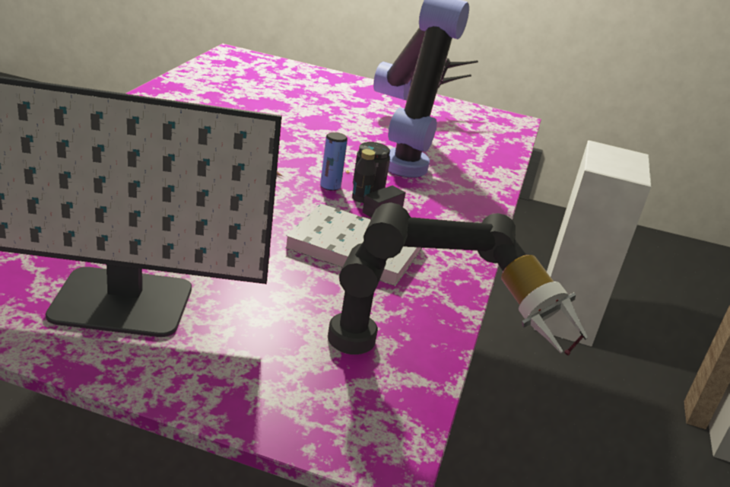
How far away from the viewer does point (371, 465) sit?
42.94 inches

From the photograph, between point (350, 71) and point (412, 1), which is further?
point (350, 71)

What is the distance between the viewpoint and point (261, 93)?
2317 millimetres

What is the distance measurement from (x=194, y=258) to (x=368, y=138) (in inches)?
37.78

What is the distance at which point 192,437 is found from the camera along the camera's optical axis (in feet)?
3.615

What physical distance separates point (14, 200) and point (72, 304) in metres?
0.199

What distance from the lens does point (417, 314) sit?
142.8 cm

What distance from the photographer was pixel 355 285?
1.232m

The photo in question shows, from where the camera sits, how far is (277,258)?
152.8 centimetres

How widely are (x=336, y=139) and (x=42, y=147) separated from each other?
72.7 centimetres

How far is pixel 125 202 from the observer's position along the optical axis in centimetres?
122.6

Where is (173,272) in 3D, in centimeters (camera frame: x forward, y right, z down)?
(129.4, -32.9, 4.9)

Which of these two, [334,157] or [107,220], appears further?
[334,157]

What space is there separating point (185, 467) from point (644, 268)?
7.951 ft

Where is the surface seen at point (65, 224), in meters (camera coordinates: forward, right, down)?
(1.249, -0.498, -0.031)

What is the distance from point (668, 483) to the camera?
243.8 cm

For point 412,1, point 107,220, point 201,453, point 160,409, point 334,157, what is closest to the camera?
point 160,409

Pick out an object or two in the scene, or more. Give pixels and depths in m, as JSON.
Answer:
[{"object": "can", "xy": [333, 160], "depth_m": 1.775}, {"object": "box", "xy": [382, 198], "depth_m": 1.720}]
